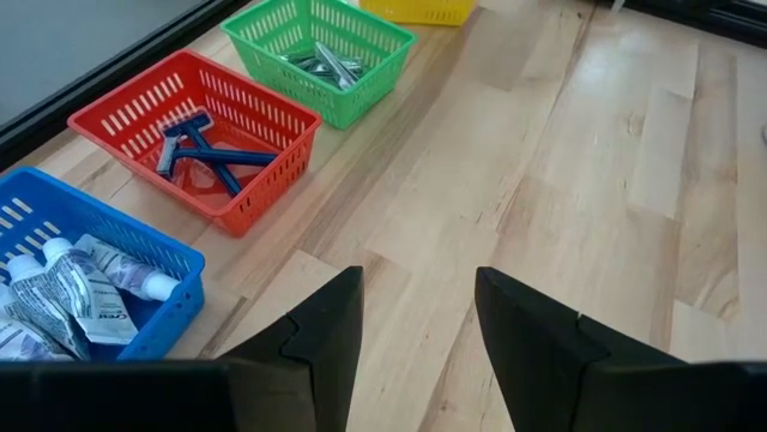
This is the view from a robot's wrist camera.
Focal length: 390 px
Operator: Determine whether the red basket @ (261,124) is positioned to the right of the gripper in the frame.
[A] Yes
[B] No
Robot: B
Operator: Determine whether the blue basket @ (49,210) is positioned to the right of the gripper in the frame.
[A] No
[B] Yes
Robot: A
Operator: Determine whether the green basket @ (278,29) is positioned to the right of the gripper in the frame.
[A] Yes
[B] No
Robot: B
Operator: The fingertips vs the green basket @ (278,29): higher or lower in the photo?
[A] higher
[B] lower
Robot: B
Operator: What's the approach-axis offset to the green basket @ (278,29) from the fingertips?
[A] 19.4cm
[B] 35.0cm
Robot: B
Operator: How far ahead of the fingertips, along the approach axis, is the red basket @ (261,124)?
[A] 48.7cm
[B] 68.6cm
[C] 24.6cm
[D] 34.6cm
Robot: C
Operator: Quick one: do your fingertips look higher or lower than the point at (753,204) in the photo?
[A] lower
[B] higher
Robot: A
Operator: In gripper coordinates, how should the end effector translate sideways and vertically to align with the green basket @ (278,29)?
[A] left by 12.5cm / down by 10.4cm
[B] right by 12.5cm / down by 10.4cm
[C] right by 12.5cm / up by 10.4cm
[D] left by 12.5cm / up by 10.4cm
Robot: D
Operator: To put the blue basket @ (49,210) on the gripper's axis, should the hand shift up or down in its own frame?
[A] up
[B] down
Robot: B
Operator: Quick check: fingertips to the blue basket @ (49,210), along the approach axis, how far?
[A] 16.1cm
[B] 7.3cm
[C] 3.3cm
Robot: A
